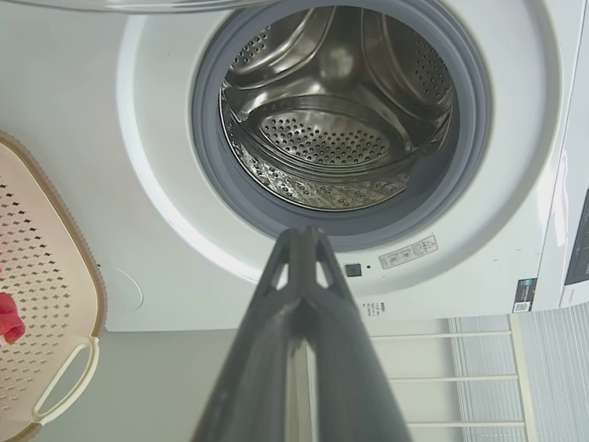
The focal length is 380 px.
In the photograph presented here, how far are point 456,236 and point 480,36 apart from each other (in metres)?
0.249

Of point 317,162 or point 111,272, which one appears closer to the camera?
point 317,162

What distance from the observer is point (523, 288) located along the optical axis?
52.4 centimetres

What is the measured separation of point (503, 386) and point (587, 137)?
7.306 feet

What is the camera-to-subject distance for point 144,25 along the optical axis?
40.4 centimetres

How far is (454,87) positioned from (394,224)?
0.619 feet

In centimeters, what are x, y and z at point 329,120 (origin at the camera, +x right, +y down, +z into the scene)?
(4.4, -12.6, 47.7)

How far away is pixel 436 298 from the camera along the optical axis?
55.2 cm

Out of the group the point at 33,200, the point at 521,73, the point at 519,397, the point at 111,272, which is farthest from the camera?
the point at 519,397

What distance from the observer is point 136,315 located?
66.6cm

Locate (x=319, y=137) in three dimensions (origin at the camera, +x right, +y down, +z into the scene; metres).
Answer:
(0.032, -0.108, 0.490)

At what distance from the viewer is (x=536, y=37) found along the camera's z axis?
1.181ft

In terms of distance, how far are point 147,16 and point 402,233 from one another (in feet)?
1.310

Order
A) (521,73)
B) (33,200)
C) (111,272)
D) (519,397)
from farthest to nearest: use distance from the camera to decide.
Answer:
(519,397)
(111,272)
(33,200)
(521,73)

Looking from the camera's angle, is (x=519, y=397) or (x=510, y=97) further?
(x=519, y=397)

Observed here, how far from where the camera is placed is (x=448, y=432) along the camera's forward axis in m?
2.200

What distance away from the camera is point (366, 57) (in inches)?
16.52

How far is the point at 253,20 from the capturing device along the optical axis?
392 millimetres

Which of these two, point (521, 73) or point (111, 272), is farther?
point (111, 272)

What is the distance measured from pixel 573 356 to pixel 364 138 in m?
2.382

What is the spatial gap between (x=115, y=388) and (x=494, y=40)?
834 millimetres

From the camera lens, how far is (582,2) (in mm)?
331

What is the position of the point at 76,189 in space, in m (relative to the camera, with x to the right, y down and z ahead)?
(-0.296, -0.043, 0.522)
